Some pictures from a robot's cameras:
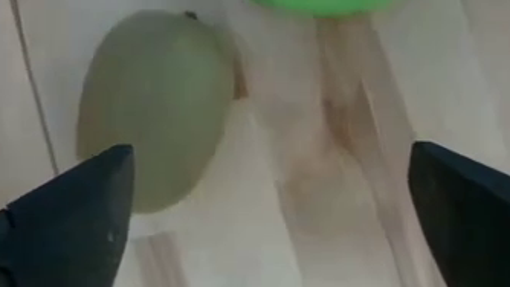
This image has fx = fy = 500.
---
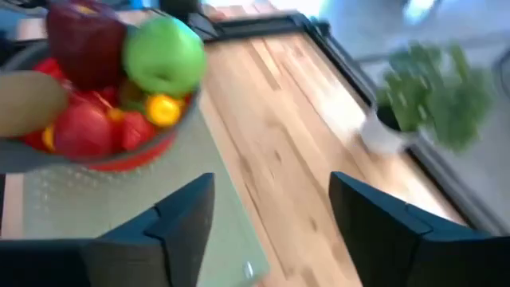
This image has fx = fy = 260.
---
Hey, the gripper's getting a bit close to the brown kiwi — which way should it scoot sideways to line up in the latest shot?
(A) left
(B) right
A
